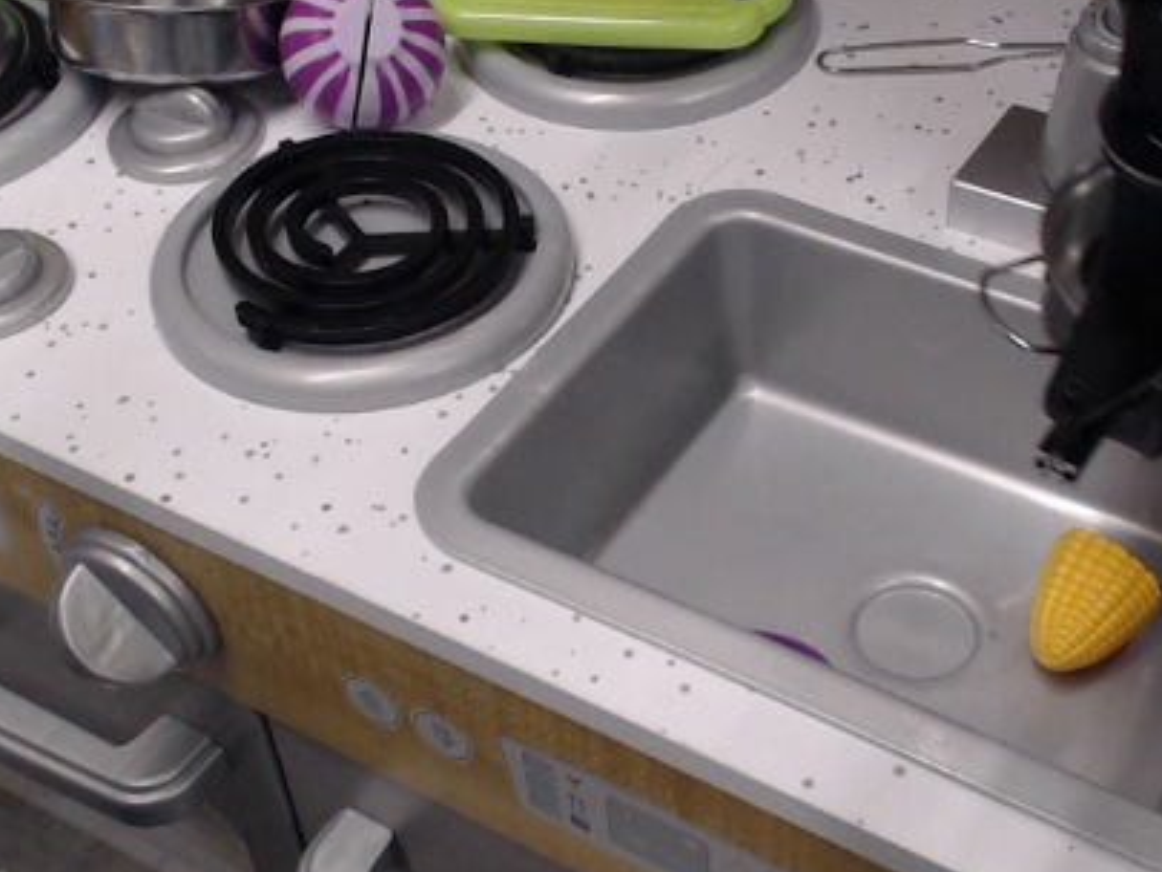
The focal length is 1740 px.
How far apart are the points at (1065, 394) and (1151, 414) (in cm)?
4.5
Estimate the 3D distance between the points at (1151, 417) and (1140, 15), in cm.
10.9
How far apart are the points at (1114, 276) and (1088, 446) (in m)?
0.039
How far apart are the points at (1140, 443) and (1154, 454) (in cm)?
0.7
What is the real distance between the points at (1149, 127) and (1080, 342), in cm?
5.2
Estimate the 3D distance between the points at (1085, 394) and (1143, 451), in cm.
6.2
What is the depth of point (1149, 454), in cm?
44.0
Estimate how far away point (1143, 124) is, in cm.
36.6
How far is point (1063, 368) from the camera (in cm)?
39.0
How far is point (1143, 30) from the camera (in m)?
0.348
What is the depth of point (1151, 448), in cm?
43.7
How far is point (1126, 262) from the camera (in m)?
0.394
